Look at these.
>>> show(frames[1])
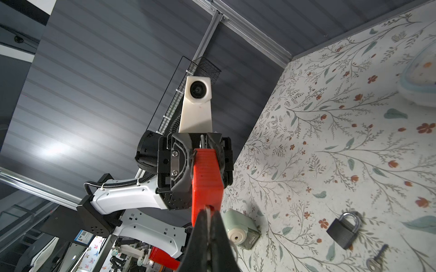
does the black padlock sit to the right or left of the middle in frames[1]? Right.
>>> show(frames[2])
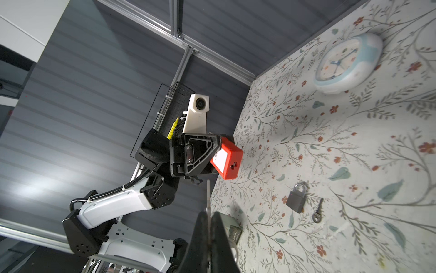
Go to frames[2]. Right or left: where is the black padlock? Right.
